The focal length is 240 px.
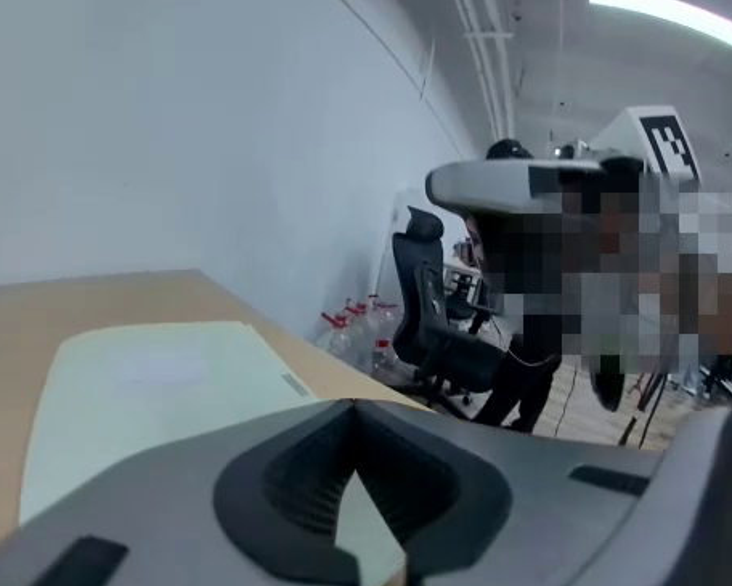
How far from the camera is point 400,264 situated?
4.035ft

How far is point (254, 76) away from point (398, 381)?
1949 millimetres

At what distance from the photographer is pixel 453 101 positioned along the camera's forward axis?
7.304 feet

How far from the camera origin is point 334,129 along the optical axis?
1070mm

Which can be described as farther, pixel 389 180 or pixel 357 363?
pixel 389 180

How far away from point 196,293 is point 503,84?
3.19 m

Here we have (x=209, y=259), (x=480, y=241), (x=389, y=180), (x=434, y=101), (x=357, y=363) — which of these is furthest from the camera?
(x=434, y=101)

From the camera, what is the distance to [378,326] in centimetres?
162.7

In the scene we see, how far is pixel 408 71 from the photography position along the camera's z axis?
1.41m

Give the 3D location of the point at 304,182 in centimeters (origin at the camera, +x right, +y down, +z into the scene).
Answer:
(-28.4, -51.5, 103.7)

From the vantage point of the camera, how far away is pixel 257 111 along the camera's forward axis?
2.380ft

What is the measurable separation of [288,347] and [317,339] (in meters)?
1.05

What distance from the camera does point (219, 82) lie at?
1.859 feet

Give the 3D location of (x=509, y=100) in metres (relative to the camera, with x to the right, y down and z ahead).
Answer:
(1.727, -2.238, 2.155)

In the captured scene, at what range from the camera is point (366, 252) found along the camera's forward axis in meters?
1.68

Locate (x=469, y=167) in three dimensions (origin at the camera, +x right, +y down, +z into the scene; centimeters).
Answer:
(6.0, -7.1, 12.3)

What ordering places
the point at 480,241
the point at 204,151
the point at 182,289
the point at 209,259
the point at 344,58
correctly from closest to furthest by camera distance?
1. the point at 480,241
2. the point at 182,289
3. the point at 204,151
4. the point at 209,259
5. the point at 344,58

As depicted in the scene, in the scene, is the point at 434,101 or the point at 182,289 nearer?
the point at 182,289

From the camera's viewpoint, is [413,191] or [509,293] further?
[413,191]

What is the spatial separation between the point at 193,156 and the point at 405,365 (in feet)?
6.29

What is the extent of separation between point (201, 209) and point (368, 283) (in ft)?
4.21

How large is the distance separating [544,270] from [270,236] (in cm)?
101.9

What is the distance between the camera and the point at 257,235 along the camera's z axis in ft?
3.04
